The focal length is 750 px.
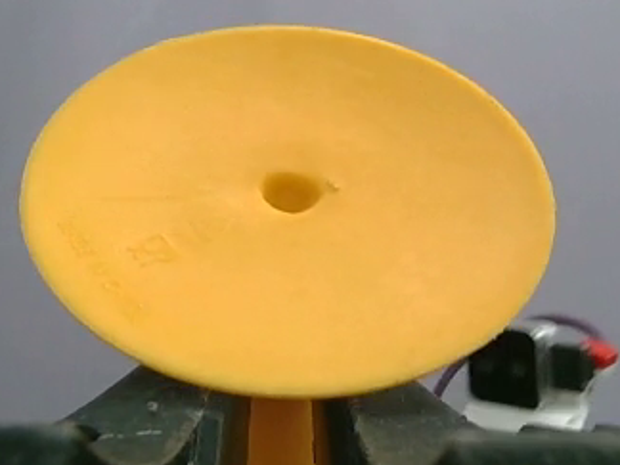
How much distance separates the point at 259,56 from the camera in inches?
4.87

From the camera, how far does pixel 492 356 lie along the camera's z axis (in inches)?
15.41

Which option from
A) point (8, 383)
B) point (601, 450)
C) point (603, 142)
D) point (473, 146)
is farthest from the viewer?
point (8, 383)

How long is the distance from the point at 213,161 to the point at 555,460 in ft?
0.267

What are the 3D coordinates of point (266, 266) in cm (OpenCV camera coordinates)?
(-0.6, 0.4, 9.7)

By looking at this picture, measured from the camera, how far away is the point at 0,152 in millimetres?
726

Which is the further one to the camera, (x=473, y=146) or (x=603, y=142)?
(x=603, y=142)

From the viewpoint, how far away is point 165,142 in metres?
0.110

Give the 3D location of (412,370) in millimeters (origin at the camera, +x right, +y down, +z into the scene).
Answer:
(12, 16, 86)

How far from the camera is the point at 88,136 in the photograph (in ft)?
0.356

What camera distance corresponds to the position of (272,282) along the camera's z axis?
3.76 inches

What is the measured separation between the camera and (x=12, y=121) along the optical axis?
2.373 ft

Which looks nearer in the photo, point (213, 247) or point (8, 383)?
point (213, 247)

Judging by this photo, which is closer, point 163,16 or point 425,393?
point 425,393

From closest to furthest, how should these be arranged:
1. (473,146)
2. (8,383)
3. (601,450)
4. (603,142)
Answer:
1. (601,450)
2. (473,146)
3. (603,142)
4. (8,383)

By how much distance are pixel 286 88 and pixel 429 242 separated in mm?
37

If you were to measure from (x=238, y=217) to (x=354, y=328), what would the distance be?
0.92 inches

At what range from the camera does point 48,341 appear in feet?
2.378

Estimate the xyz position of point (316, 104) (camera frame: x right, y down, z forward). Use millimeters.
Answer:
(1, -20, 118)

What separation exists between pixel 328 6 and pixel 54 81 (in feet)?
0.897

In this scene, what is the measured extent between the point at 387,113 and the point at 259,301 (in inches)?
1.58

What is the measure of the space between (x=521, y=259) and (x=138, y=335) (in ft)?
0.160

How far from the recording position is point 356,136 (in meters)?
0.113
